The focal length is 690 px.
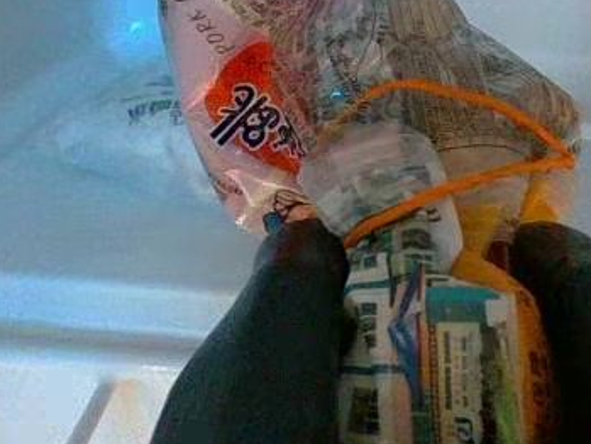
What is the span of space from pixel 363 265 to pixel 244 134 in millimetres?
46

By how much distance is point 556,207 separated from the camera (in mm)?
92

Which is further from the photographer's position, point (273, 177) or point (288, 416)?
point (273, 177)

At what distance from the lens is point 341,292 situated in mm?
73

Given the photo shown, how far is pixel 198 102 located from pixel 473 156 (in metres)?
0.050

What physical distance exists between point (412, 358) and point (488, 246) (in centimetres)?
2.3

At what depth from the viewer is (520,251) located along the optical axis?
0.081 meters

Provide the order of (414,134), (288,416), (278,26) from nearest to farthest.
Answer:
(288,416) < (414,134) < (278,26)

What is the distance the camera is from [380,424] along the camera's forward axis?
0.212 feet

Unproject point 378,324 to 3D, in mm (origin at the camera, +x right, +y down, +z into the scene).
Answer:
(8, 10, 68)

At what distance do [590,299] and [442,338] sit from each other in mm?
16

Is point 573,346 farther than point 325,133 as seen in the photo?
No

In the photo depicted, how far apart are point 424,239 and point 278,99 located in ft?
0.144

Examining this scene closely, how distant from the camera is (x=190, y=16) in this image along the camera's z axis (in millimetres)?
116

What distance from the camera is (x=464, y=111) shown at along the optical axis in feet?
0.303

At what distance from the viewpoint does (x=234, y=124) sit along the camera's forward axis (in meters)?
0.115

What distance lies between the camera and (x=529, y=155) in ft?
0.301

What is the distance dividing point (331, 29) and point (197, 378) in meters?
0.058

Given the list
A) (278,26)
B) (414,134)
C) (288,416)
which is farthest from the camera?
(278,26)

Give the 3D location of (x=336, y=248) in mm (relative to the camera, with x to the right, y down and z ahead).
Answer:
(5, 3, 79)

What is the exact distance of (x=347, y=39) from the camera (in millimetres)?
99

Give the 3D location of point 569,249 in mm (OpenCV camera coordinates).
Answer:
(31, 3, 76)
